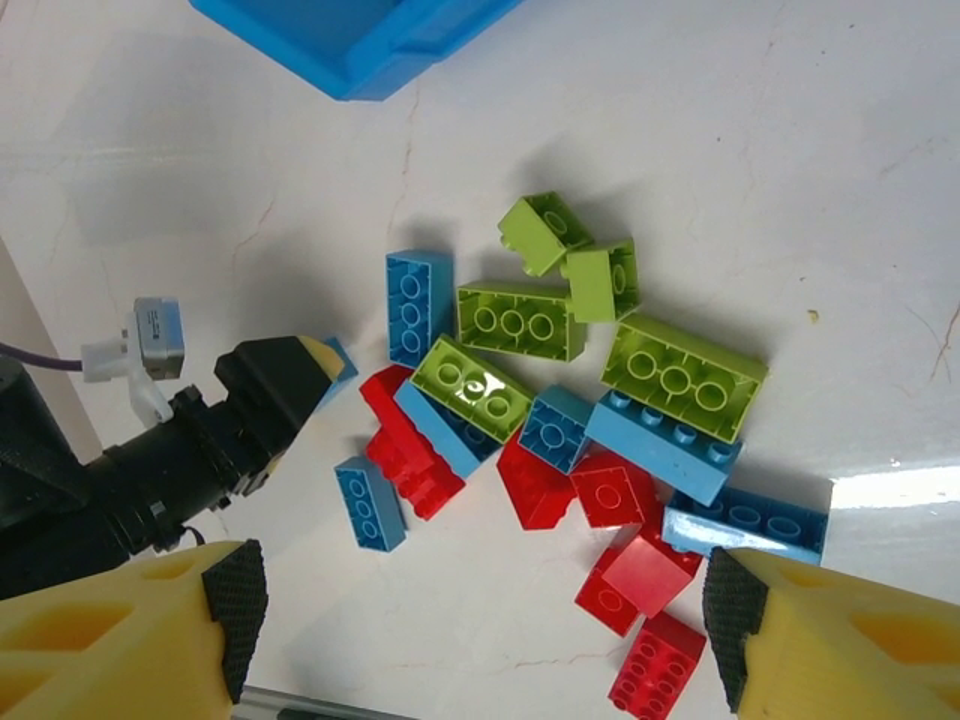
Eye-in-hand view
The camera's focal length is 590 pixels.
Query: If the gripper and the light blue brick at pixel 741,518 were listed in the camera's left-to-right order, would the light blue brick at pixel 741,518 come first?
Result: no
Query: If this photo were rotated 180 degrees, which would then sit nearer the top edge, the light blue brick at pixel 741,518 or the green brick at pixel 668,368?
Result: the light blue brick
